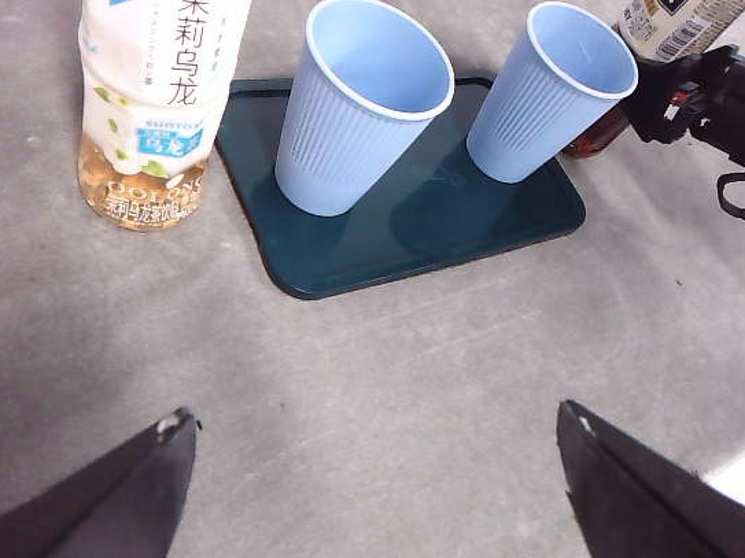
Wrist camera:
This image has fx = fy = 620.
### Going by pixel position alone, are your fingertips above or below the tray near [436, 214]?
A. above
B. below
B

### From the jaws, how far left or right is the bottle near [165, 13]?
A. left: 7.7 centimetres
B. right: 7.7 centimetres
A

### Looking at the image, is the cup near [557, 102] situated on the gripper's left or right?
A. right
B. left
A

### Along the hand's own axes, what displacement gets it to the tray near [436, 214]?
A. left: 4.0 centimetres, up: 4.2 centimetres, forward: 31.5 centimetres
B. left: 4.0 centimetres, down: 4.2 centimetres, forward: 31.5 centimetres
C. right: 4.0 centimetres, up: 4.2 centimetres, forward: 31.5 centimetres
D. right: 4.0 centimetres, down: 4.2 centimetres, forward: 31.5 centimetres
D

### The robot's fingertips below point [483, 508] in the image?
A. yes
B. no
B

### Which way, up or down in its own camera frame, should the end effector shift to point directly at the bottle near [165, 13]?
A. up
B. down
A

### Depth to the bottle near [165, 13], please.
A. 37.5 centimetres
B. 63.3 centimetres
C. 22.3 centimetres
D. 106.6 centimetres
C

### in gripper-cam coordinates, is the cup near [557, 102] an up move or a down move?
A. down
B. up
B

